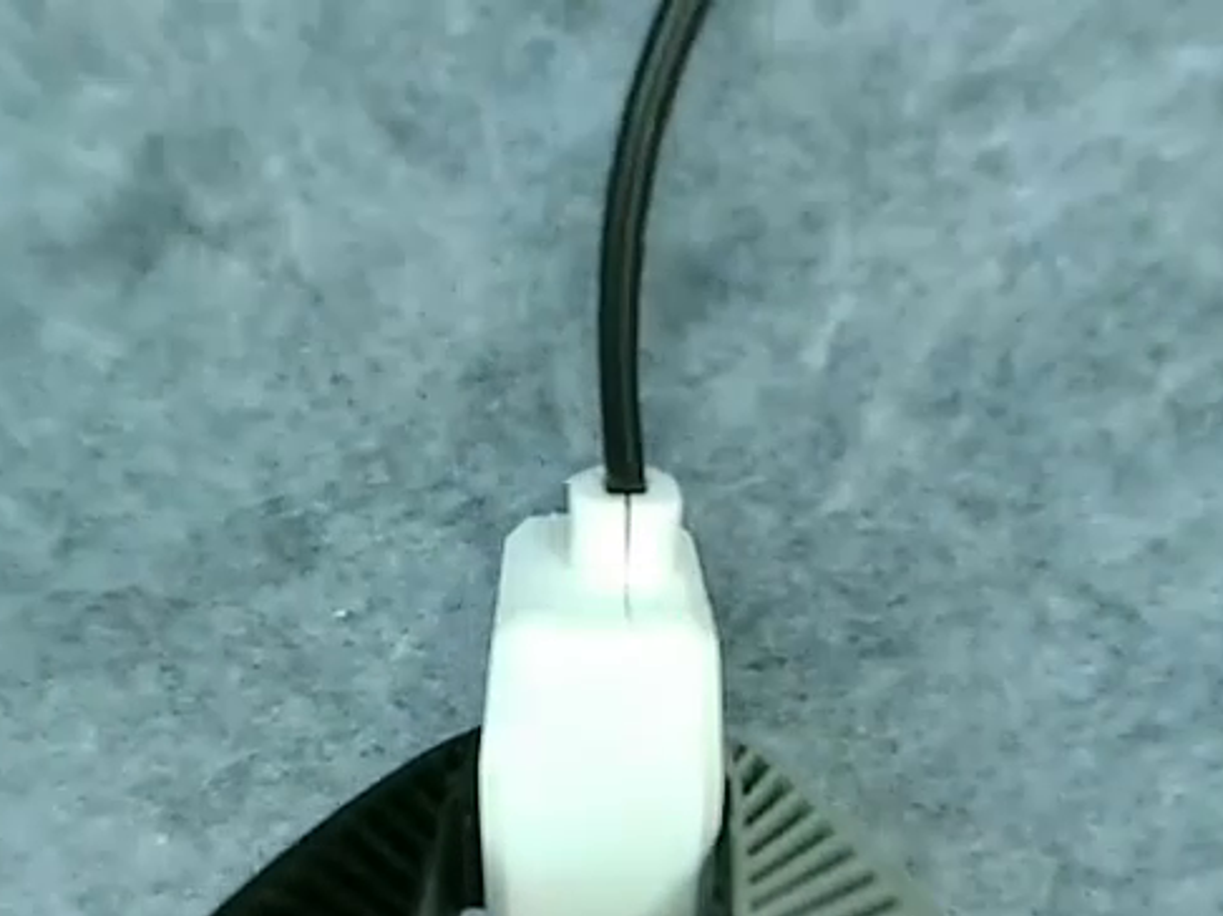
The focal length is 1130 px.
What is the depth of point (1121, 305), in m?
0.098
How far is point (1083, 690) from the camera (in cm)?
12.4
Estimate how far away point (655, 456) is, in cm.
10.6
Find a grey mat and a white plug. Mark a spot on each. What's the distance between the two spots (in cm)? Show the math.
Grey mat: at (81, 378), depth ≈ 10.2 cm
White plug: at (602, 680), depth ≈ 9.8 cm
Difference across the image ≈ 5.3 cm
Depth difference = 10.2 − 9.8 = 0.4 cm
Distance = √(difference across the image² + depth difference²) = √(5.3² + 0.4²) = 5.3 cm
